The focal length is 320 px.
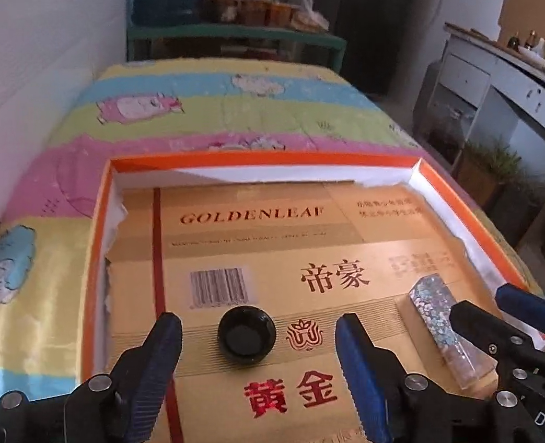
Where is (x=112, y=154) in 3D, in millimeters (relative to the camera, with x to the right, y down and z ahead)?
(-158, -68, 288)

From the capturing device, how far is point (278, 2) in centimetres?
104.0

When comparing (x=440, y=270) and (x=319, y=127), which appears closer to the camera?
(x=440, y=270)

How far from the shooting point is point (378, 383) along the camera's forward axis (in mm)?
76

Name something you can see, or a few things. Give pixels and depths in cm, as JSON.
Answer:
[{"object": "black cap", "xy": [246, 337], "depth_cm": 15.7}]

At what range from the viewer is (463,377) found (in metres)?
0.160

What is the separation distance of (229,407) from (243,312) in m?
0.050

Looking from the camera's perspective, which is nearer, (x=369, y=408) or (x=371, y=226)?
(x=369, y=408)

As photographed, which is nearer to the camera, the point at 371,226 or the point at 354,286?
the point at 354,286

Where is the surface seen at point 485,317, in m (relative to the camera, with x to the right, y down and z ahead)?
(0.112, 0.048, 0.137)

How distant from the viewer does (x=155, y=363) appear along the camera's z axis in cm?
8.6

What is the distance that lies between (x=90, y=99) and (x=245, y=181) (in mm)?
316

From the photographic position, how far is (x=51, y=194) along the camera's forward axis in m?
0.234

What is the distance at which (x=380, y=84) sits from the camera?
226.8 centimetres

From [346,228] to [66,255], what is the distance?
210mm

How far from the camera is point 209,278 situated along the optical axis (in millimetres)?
189

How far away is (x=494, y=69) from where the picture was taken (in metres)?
1.025

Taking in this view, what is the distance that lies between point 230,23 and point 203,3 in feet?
0.431
